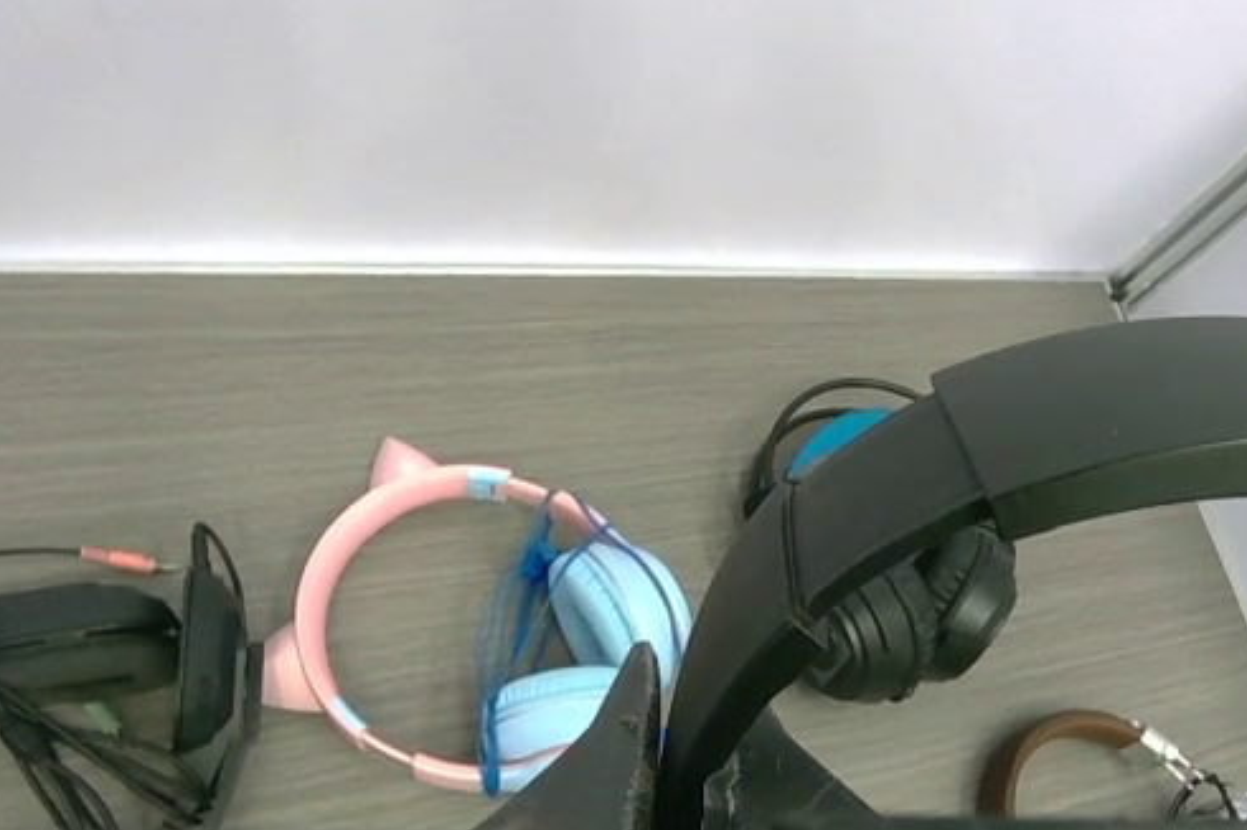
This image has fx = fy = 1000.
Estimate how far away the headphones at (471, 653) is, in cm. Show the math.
Actual size ~ 17.3 cm
Endpoints: (412, 773), (552, 494)
Apparent size = sqrt((552 - 412)**2 + (773 - 494)**2) = 312 px
Distance = focal length * actual size / apparent size = 1000 * 17.3 / 312 = 55.4 cm
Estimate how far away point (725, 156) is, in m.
0.636
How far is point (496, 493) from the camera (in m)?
0.575
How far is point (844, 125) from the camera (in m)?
0.636
